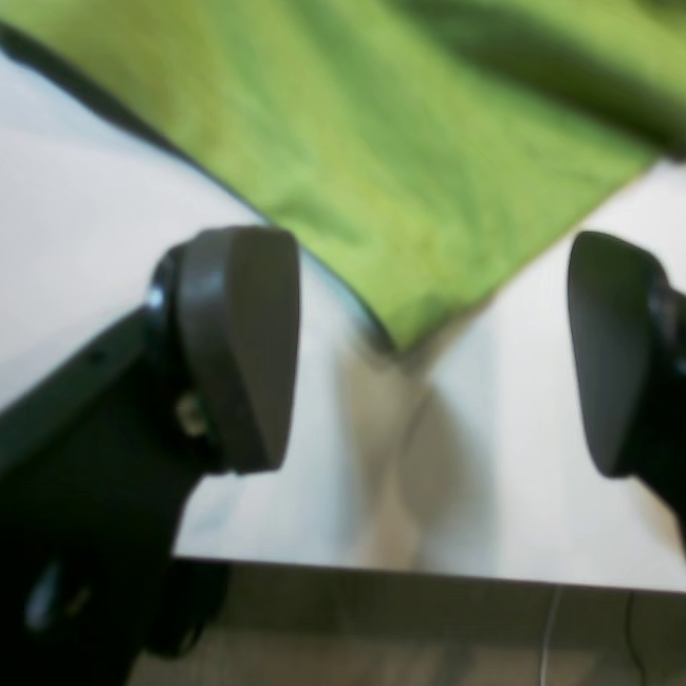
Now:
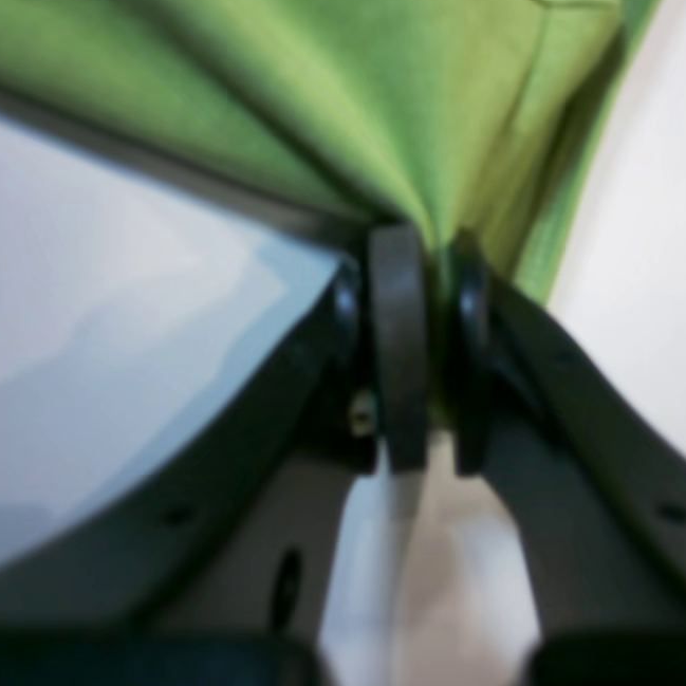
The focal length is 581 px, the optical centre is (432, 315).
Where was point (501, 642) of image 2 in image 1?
out of view
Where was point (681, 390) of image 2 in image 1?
out of view
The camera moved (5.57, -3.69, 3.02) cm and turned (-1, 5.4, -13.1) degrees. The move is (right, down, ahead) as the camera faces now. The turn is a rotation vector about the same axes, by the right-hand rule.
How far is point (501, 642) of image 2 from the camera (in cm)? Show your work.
In image 1: out of view, so can't triangulate
Depth by eye ≈ 12.8 cm
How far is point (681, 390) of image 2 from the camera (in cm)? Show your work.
In image 1: out of view, so can't triangulate
Depth by eye ≈ 13.0 cm
